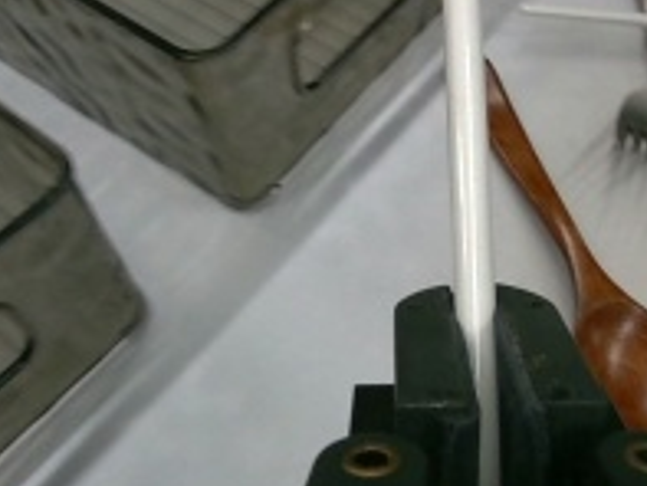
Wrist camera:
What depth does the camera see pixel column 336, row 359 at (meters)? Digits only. 0.233
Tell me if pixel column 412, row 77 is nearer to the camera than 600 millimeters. yes
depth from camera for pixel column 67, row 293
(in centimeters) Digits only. 20.5
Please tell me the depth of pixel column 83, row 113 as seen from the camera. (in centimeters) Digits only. 29.1
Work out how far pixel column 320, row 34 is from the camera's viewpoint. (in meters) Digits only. 0.234
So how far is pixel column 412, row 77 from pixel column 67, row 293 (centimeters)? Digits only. 15.8
